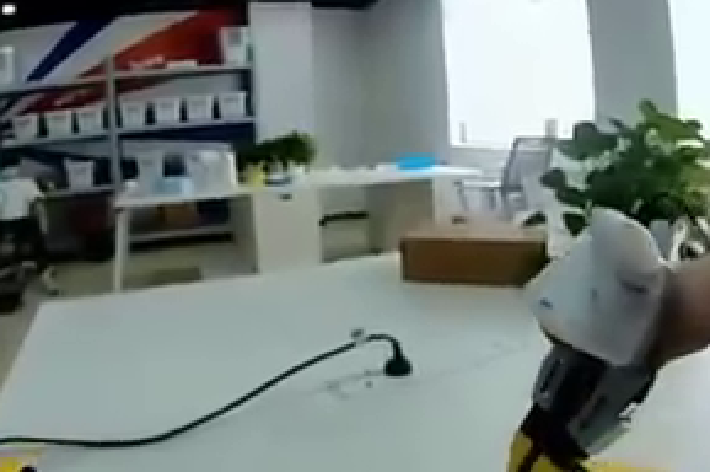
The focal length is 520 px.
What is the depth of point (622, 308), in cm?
24.4
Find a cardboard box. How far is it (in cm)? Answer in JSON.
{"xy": [443, 251], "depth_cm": 98.4}
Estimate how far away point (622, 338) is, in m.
0.25
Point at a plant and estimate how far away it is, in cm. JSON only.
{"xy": [644, 170], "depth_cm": 85.9}
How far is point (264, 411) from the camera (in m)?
0.57
